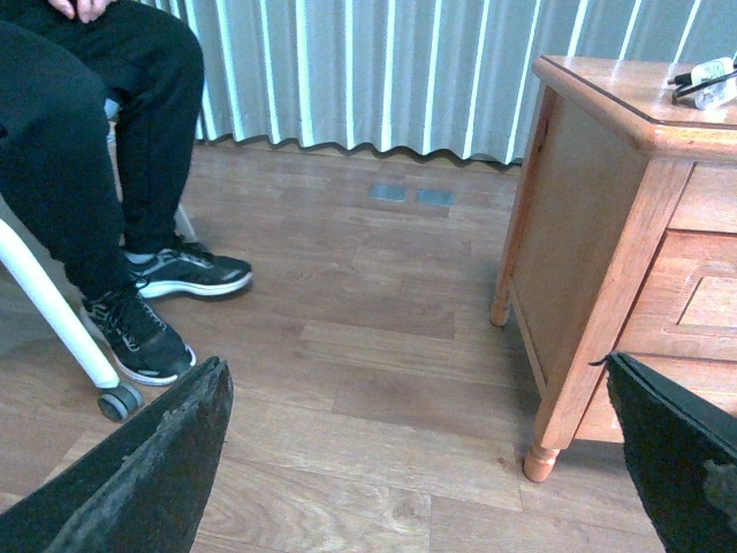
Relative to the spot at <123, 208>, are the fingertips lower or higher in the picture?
lower

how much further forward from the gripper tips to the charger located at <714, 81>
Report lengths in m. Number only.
0.344

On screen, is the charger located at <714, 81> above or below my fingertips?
above

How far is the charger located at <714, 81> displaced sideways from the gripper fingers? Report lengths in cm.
28.6 right

